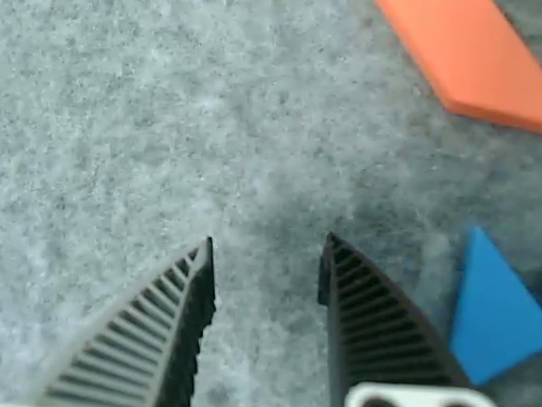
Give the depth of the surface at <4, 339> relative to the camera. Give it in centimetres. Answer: 16.6
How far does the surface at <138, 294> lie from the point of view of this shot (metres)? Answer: 0.106
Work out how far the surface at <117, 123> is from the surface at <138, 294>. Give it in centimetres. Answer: 8.4
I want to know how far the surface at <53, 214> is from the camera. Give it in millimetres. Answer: 170
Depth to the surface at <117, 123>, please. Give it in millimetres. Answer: 169
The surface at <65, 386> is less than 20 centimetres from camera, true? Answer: Yes
